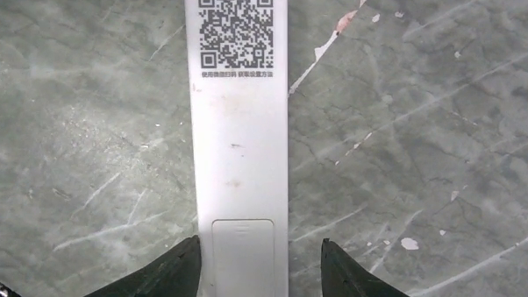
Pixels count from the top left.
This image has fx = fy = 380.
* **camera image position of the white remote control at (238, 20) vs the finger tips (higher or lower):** Higher.
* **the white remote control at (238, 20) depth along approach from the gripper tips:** 4.8 cm.
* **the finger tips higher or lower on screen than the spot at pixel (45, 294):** Higher.
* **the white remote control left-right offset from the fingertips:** Left 0.7 cm.
